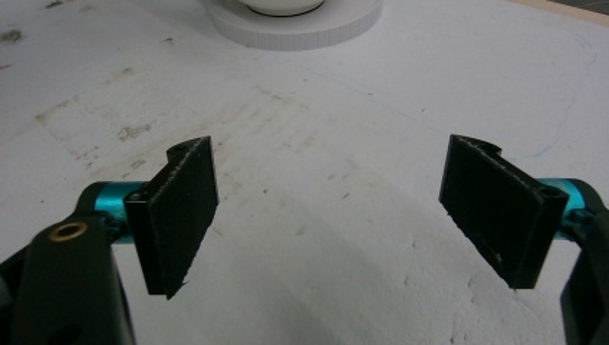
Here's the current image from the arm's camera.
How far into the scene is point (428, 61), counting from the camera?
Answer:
approximately 24.2cm
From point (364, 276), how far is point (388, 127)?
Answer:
approximately 10.0cm
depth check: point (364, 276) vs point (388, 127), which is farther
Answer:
point (388, 127)
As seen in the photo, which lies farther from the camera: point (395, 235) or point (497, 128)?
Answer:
point (497, 128)
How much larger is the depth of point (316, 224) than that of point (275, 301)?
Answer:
approximately 2.2cm
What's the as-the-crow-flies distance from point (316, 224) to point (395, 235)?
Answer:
approximately 3.9cm
